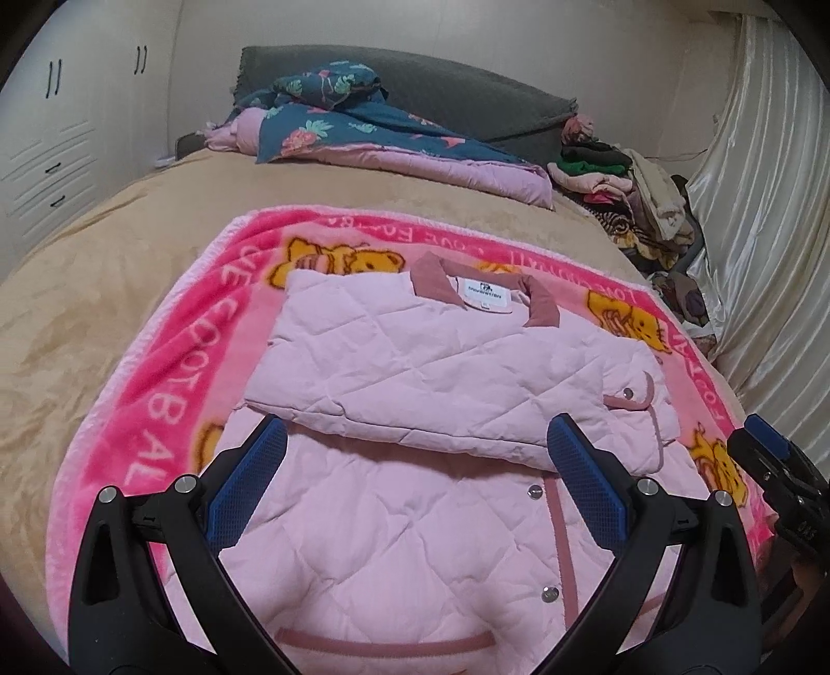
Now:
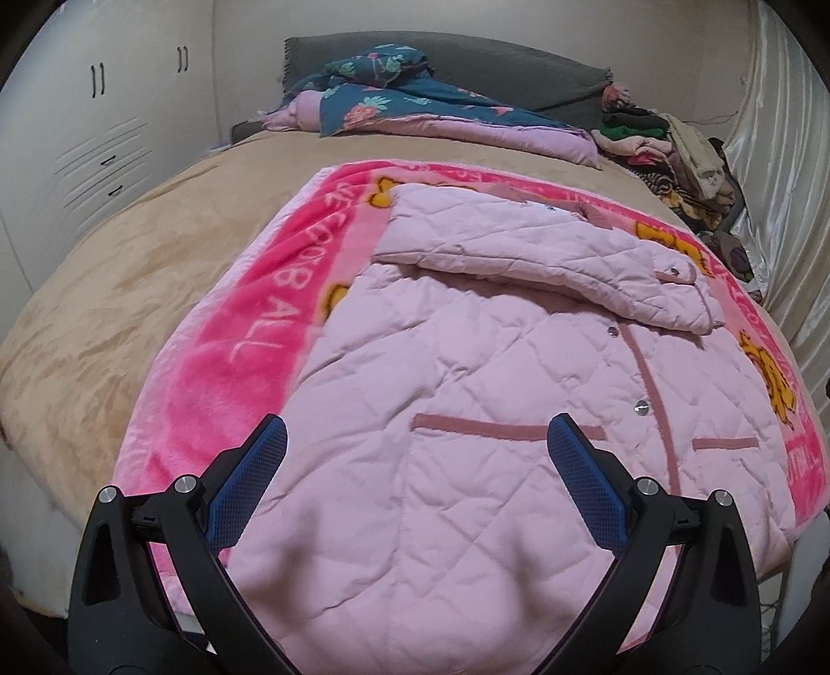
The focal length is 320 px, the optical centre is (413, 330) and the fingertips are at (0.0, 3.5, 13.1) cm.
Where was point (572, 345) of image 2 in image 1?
[475, 531]
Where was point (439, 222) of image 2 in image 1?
[324, 352]
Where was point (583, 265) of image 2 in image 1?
[506, 426]
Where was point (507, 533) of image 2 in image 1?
out of view
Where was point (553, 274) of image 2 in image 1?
[462, 448]
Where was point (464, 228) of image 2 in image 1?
[353, 366]
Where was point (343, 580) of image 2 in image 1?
out of view
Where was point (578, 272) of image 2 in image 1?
[497, 439]
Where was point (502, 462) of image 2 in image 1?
out of view
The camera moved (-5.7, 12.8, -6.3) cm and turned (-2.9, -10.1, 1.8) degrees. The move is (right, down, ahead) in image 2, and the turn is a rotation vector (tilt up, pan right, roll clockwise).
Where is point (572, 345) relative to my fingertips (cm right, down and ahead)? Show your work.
In image 1: (475, 531)
Lens distortion: too large to triangulate
Depth ≈ 26.5 cm
Right of the camera ≈ 14.5 cm
Down from the camera ≈ 1.4 cm
From the fingertips = (right, down, depth) - fingertips = (14.5, 1.4, 26.5) - (0.0, 3.5, 13.1) = (14.5, -2.1, 13.4) cm
If I closed now, would that point be between the fingertips? no
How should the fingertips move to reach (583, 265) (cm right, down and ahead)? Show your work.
In image 1: (506, 426)
Lens distortion: too large to triangulate
Depth ≈ 29.0 cm
Right of the camera ≈ 17.4 cm
Down from the camera ≈ -6.7 cm
From the fingertips = (right, down, depth) - fingertips = (17.4, -6.7, 29.0) - (0.0, 3.5, 13.1) = (17.4, -10.2, 15.9) cm
If I closed now, would that point be between the fingertips? no
